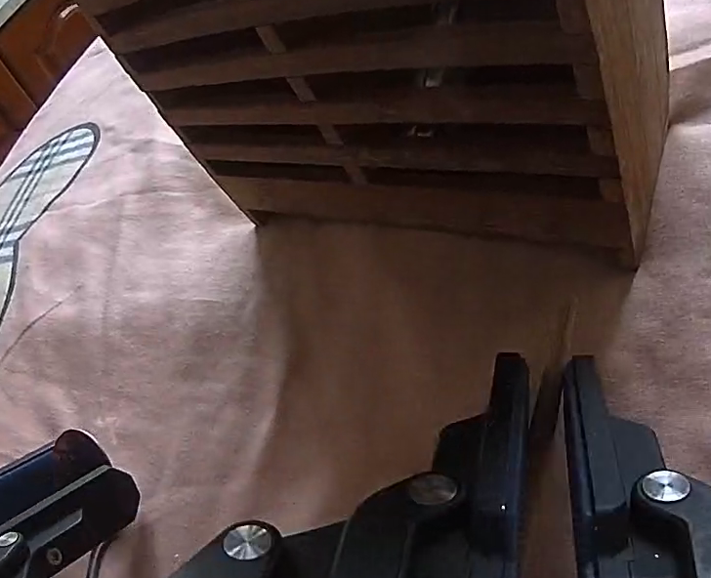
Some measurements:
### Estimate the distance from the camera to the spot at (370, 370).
6.4 inches

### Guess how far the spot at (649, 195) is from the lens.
5.7 inches

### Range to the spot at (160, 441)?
7.3 inches

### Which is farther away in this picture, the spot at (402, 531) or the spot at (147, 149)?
The spot at (147, 149)

